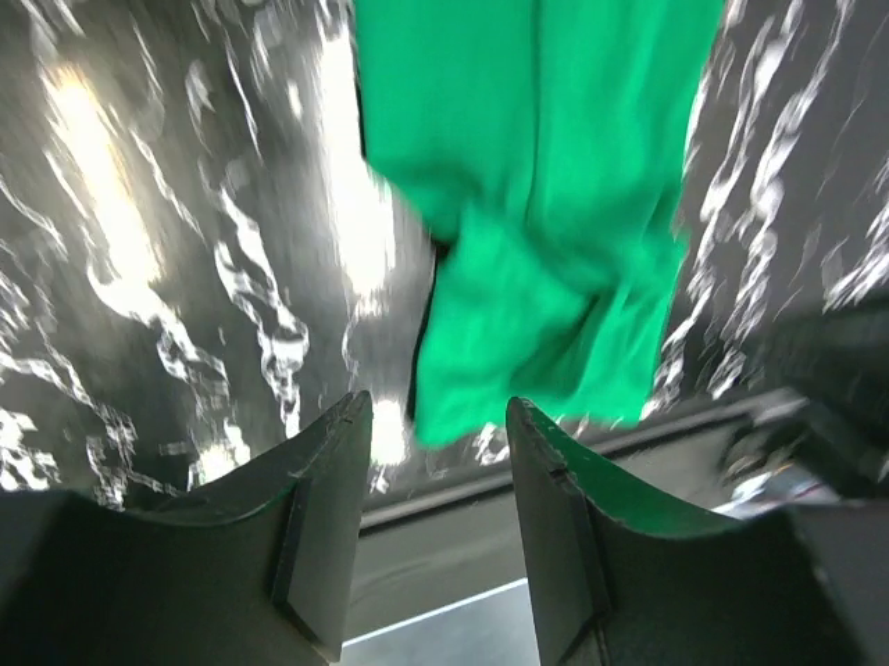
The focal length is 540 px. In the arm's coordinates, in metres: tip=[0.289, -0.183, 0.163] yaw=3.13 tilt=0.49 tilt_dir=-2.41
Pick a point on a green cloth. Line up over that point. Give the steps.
Green cloth: pixel (525, 121)
Spot straight below the gripper: (332, 227)
Error right in the picture ≈ 0.099 m
Error up in the picture ≈ 0.047 m
Picture right, in the arm's axes = (cos(yaw), sin(yaw)) = (cos(3.13), sin(3.13)) = (-1.000, 0.012)
Picture up, in the arm's axes = (-sin(yaw), cos(yaw)) = (-0.012, -1.000)
Move = error right × picture right + error up × picture up = 0.099 × (-1.000, 0.012) + 0.047 × (-0.012, -1.000) = (-0.100, -0.046) m
Target = tip + move = (0.289, -0.183) + (-0.100, -0.046) = (0.189, -0.229) m
Length of the move = √((-0.100)² + (-0.046)²) = 0.110 m
Lined up to begin with (within 0.02 m)? 0.110 ≥ 0.02, so no
